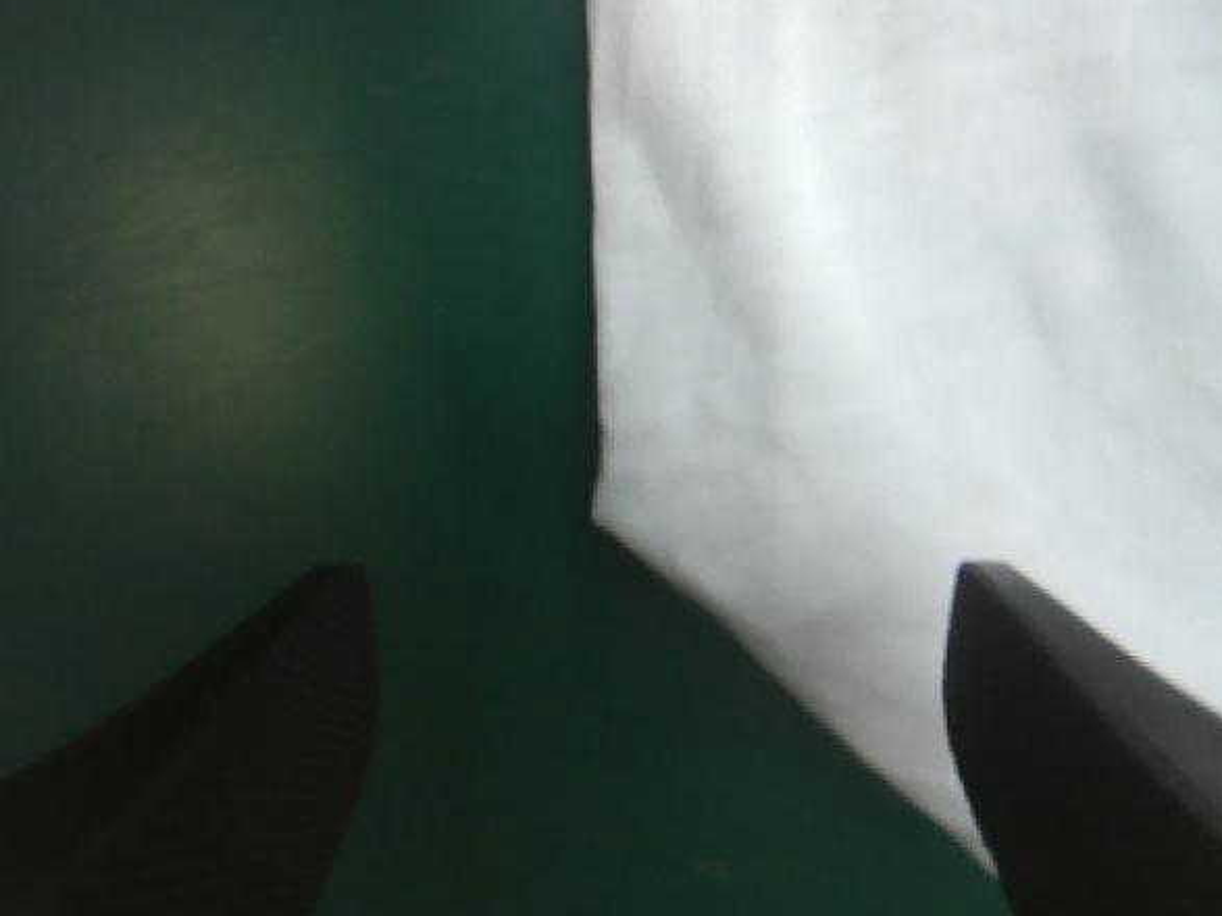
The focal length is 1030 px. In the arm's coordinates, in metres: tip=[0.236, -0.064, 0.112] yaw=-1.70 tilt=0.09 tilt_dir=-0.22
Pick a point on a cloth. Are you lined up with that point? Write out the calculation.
Cloth: pixel (964, 196)
Going straight down, the gripper lands at: (665, 518)
Gap right in the image: about 0.041 m
Gap up in the image: about 0.047 m
Image right, in the arm's axes = (cos(yaw), sin(yaw)) = (cos(-1.70), sin(-1.70)) = (-0.129, -0.992)
Image up, in the arm's axes = (-sin(yaw), cos(yaw)) = (0.992, -0.129)
Move = gap right * image right + gap up * image up = 0.041 * (-0.129, -0.992) + 0.047 * (0.992, -0.129) = (0.041, -0.047) m
New position = tip + move = (0.236, -0.064) + (0.041, -0.047) = (0.277, -0.111) m
Distance to move = sqrt(0.041^2 + (-0.047)^2) = 0.062 m
Lined up (within 0.02 m)? 0.062 >= 0.02, so no
